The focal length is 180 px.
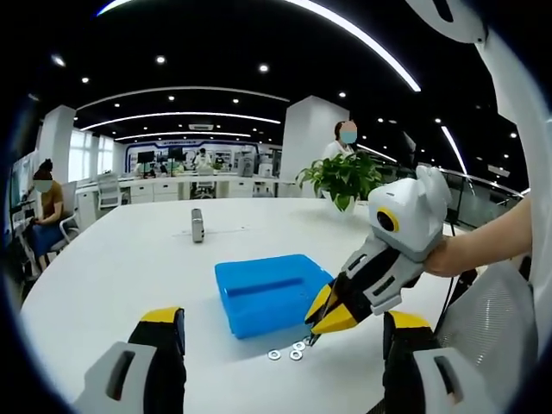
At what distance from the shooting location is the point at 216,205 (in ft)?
2.914

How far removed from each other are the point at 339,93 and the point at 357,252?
3444 mm

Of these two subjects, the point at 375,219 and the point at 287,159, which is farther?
the point at 287,159

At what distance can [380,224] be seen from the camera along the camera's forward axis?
0.161 m

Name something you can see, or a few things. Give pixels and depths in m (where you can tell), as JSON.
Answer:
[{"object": "washers", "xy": [293, 352], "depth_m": 0.186}, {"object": "potted plant", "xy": [338, 178]}]

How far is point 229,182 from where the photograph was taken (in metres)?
2.629

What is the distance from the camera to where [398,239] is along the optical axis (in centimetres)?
14.9

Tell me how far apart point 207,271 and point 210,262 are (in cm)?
3.6

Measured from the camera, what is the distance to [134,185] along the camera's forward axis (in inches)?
72.58

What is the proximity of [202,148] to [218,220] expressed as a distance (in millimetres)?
4853

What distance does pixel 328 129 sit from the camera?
2.873 metres

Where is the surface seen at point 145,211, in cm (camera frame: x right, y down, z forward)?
(-66.8, -5.5, 67.3)

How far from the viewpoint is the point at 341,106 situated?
2.933m

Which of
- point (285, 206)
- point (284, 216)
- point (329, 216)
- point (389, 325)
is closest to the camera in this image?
point (389, 325)

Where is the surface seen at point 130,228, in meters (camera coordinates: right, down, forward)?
(-0.545, 0.020, 0.465)

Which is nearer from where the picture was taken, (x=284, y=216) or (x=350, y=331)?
(x=350, y=331)

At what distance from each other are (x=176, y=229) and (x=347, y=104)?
3.699 metres

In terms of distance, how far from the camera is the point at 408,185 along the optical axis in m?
0.134
